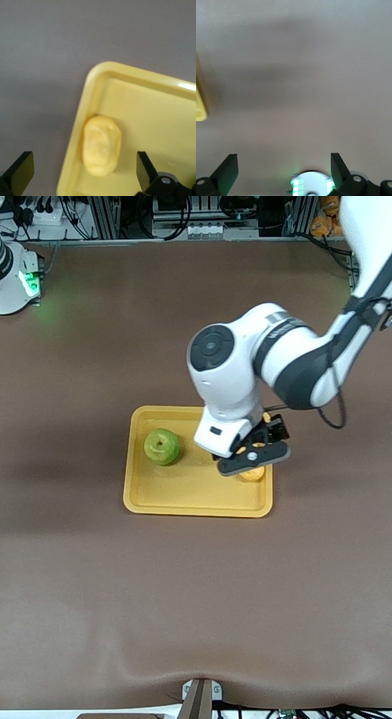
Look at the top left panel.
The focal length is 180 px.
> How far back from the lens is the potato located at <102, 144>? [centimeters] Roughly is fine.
28
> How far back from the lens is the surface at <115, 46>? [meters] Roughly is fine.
0.29
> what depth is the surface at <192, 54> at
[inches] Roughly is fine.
11
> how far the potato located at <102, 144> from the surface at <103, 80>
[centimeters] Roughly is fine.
11
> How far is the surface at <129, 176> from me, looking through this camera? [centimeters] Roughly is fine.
30
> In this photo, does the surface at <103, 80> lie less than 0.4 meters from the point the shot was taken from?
Yes
